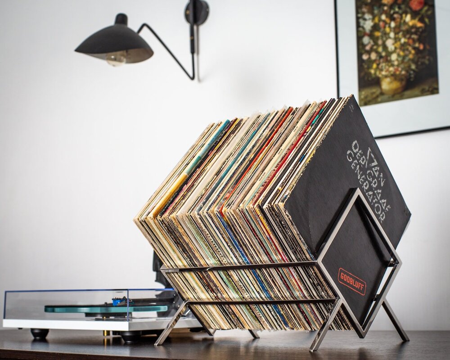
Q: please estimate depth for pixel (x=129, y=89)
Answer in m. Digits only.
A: 3.03
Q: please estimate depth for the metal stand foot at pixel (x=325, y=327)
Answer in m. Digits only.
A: 1.39
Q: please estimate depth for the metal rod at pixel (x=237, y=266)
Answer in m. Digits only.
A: 1.42
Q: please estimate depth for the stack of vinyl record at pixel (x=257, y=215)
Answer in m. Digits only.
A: 1.34
